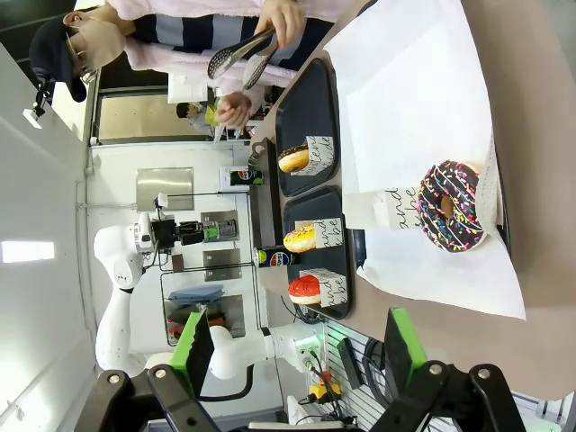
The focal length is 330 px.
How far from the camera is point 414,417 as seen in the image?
0.070 meters

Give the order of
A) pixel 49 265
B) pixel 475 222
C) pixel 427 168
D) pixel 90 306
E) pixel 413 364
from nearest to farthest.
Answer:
pixel 413 364 → pixel 475 222 → pixel 427 168 → pixel 49 265 → pixel 90 306

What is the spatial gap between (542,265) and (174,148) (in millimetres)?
4091

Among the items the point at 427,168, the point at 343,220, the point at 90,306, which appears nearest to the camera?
the point at 427,168

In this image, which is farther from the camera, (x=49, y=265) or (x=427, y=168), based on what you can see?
(x=49, y=265)

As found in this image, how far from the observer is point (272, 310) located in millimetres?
4049

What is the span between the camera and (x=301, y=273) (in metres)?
0.766

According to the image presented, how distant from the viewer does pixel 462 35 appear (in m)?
0.269

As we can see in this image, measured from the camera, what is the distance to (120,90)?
3654 millimetres

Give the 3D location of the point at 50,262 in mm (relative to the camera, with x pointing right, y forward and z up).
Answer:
(-2373, 2627, -399)

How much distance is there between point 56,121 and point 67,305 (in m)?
1.999

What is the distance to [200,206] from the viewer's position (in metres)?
3.907

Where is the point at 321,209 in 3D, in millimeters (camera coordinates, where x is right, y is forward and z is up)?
(70, 686, 28)

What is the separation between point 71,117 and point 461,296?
13.887ft

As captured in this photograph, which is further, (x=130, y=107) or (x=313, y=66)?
(x=130, y=107)

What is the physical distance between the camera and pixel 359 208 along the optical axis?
449 mm

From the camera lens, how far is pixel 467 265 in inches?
12.52

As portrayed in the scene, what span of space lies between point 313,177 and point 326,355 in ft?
2.098

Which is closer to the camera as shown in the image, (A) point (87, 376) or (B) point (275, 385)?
(A) point (87, 376)

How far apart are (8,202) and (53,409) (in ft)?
6.258

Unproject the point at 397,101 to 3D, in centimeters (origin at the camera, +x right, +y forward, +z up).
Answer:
(14.7, 40.3, 16.4)

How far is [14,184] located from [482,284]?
3187 mm

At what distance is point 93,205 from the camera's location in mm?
3517
